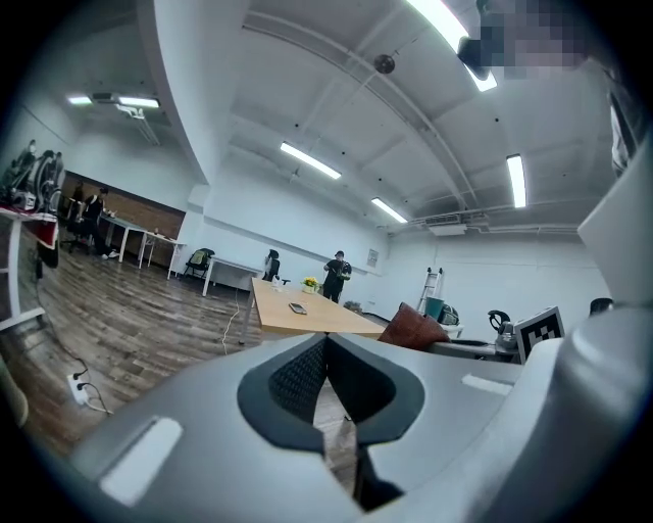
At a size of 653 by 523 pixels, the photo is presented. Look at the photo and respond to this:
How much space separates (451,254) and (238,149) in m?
5.845

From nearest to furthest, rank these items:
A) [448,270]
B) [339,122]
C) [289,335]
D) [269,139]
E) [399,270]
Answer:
[289,335] < [339,122] < [269,139] < [448,270] < [399,270]

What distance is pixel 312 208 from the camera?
13.166 ft

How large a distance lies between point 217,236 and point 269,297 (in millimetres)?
3072

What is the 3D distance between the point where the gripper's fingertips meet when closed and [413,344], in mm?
164

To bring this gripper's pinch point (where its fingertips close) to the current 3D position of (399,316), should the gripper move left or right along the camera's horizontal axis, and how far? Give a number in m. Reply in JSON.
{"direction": "right", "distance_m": 0.111}

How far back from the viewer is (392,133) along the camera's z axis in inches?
80.23

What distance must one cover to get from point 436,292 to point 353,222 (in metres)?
3.077

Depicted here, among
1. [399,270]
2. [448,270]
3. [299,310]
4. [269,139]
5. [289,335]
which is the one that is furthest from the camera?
[399,270]

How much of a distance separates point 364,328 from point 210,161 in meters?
3.571

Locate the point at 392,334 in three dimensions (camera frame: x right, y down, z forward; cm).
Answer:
(10.4, 11.8, 20.9)

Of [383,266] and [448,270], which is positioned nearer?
[448,270]

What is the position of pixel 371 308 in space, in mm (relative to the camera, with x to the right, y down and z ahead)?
(1667, 1798, 5085)

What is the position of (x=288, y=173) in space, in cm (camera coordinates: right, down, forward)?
(-84.6, -199.3, 331.2)

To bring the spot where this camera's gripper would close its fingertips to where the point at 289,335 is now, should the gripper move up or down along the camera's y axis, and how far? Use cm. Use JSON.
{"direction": "down", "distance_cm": 26.4}

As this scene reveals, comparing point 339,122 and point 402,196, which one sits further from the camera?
point 402,196

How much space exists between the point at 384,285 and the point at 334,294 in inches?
88.78

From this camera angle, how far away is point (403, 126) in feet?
5.620

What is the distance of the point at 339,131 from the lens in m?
2.283

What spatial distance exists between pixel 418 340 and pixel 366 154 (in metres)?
3.371

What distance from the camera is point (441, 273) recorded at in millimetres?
3459

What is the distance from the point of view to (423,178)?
2733mm

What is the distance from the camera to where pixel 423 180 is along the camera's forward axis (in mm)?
2783

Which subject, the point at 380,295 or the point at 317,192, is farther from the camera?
the point at 380,295

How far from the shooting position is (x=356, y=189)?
3.712 m

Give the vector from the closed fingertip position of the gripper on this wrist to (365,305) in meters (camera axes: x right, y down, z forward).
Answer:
(1.410, 1.597, 4.895)

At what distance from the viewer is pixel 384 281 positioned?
199.22 inches
